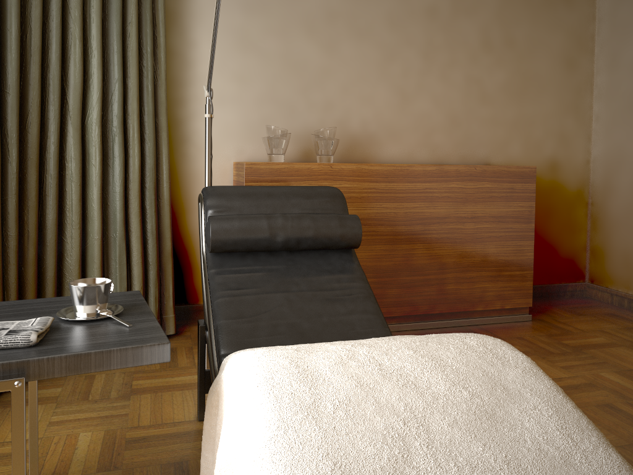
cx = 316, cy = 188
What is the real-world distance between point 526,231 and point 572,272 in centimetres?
91

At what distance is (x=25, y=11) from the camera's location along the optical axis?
2143 millimetres

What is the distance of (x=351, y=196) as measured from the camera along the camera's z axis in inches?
111

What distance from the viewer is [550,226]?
3.69 m

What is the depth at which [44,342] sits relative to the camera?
1.11m

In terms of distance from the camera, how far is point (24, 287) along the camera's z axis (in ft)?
7.21

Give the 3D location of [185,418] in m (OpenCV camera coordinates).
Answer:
(-0.45, 0.80, 1.90)

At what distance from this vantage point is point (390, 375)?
102 cm

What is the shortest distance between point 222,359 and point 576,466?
989 millimetres

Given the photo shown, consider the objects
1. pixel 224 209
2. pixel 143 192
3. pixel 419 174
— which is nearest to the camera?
pixel 224 209

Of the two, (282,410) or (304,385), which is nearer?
(282,410)

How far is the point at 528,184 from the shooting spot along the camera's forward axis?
10.2 feet

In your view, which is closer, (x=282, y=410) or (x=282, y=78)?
(x=282, y=410)

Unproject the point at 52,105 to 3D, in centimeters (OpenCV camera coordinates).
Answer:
(-109, -34, 225)

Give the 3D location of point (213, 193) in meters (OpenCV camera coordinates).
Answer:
(-0.39, 0.02, 2.08)

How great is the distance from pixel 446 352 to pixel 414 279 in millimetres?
1850

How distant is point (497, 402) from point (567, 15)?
11.1ft

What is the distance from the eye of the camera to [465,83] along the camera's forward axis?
3.46 m

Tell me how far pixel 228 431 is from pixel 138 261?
5.70 ft

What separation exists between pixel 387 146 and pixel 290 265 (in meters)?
1.56

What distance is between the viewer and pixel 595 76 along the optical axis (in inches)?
147

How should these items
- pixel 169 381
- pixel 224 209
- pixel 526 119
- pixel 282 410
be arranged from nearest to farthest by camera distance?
pixel 282 410 < pixel 224 209 < pixel 169 381 < pixel 526 119

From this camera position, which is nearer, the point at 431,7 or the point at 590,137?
the point at 431,7
